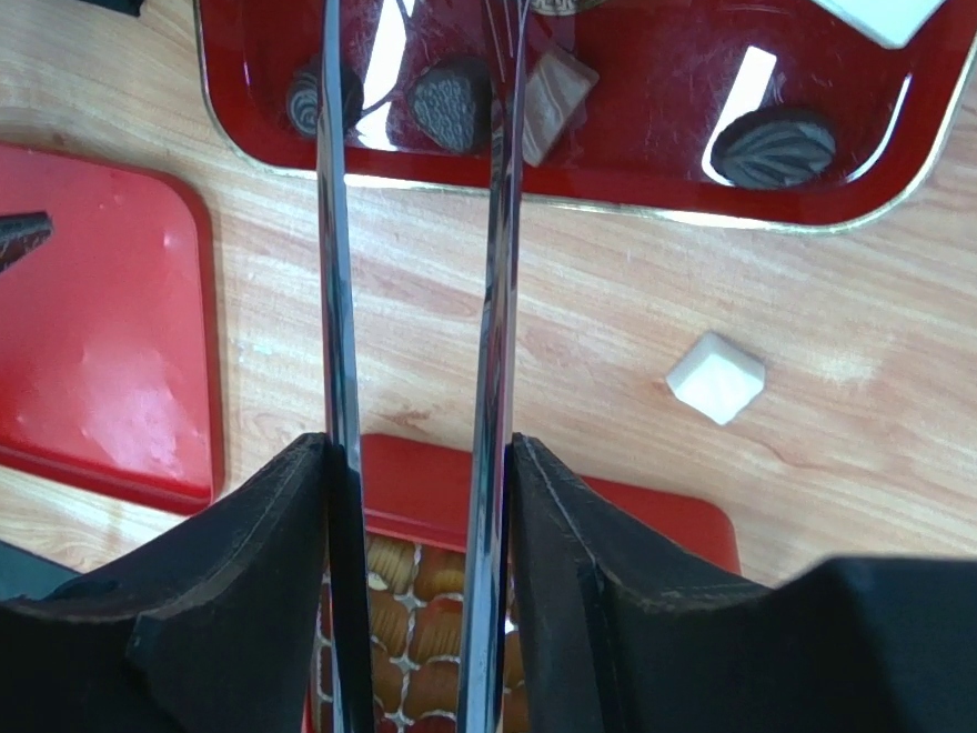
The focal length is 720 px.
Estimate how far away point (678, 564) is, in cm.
7.8
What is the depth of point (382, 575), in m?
0.33
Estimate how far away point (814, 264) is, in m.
0.25
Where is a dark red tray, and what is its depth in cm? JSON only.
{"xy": [670, 38], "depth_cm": 22.8}
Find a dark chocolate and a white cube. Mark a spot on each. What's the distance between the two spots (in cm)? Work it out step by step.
Dark chocolate: at (773, 152), depth ≈ 22.2 cm
White cube: at (718, 374), depth ≈ 26.6 cm
Gap across the image ≈ 7.0 cm
Depth gap = 26.6 - 22.2 = 4.4 cm
Total distance = √(gap across the image² + depth gap²) = √(7.0² + 4.4²) = 8.3 cm
